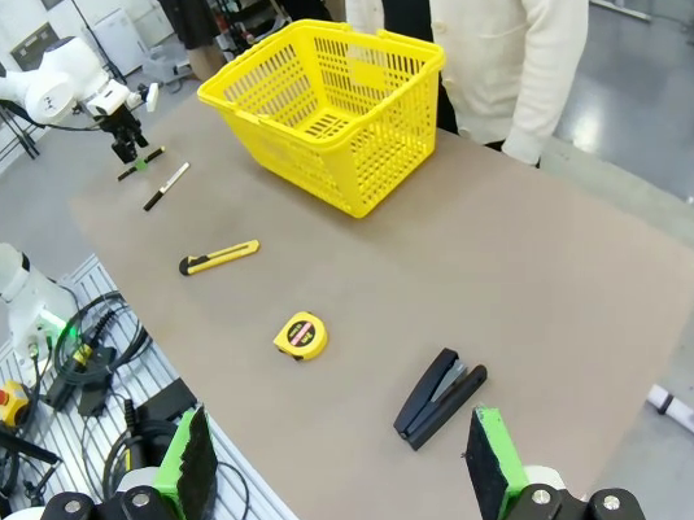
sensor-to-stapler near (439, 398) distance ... 49.9 cm
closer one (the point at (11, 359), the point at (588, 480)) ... The point at (588, 480)
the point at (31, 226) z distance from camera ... 282.2 cm
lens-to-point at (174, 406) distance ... 75.9 cm
